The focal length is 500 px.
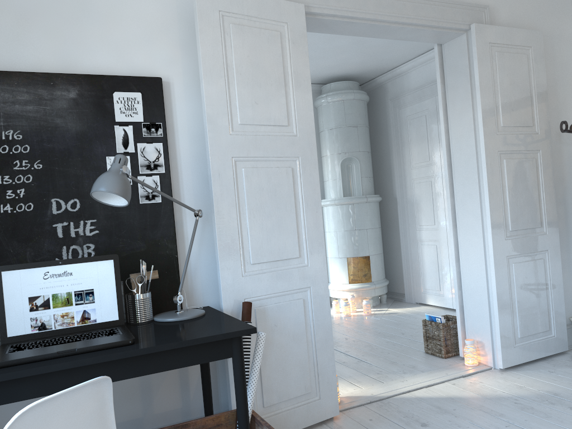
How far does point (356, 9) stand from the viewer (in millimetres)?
2970

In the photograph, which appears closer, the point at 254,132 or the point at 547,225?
the point at 254,132

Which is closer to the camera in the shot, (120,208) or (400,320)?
(120,208)

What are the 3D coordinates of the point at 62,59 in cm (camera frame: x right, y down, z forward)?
(-105, -77, 232)

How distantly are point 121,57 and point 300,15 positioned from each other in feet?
3.31

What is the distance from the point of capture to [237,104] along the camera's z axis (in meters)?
2.53

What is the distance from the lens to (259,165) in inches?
102

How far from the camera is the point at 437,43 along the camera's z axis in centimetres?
355

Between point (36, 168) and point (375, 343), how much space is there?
3.11 metres

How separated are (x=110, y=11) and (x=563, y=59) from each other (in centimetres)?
330

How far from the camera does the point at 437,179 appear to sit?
5431mm

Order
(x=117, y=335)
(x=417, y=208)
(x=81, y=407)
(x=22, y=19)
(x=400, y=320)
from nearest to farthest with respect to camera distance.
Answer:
(x=81, y=407), (x=117, y=335), (x=22, y=19), (x=400, y=320), (x=417, y=208)

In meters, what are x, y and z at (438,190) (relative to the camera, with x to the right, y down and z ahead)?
(1.67, -0.37, 5.42)

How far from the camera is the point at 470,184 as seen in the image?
11.4 ft

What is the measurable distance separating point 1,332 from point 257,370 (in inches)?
41.1

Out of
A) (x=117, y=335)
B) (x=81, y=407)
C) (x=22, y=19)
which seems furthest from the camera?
(x=22, y=19)

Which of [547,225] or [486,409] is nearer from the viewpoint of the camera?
[486,409]

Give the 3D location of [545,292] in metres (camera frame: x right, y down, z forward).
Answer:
(1.85, 0.49, 3.52)

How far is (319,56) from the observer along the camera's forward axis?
17.0ft

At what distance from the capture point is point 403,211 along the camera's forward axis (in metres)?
5.99

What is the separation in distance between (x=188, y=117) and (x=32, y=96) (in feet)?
2.36

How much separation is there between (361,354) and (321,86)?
3609mm

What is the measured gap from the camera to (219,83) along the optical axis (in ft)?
8.10
